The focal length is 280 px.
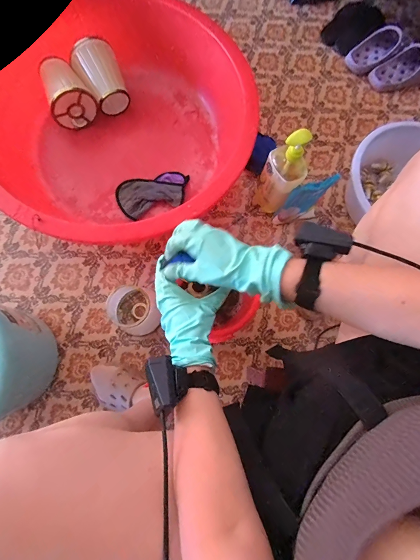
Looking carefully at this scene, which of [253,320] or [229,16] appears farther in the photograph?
[229,16]

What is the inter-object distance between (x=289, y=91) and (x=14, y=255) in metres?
0.995

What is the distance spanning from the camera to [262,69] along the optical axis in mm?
962

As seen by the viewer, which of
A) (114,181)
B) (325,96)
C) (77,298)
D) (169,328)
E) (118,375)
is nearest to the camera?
(169,328)

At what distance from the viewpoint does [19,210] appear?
2.000 ft

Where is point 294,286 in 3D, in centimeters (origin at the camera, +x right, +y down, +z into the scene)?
(10.5, 0.9, 35.4)

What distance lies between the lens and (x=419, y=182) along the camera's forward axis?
0.376m

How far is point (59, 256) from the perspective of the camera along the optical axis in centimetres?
78.8

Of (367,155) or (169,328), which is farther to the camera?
(367,155)

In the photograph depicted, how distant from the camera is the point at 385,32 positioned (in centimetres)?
96.8

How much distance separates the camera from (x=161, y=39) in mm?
843

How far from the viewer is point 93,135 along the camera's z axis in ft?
2.862

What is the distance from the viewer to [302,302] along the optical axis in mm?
364

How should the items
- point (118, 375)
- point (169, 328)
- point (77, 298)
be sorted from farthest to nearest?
point (77, 298), point (118, 375), point (169, 328)

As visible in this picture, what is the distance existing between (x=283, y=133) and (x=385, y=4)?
31.54 inches

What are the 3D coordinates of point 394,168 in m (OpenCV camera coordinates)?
(0.566, -0.342, 0.870)

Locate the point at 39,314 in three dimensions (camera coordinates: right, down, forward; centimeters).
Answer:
(-45.0, 9.0, 74.9)

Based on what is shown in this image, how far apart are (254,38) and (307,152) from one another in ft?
1.558

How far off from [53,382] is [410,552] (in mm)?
765

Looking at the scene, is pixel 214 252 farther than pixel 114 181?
No

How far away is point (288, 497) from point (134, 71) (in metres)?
1.113

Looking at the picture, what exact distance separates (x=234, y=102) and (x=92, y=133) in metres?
0.439

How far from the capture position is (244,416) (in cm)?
45.7
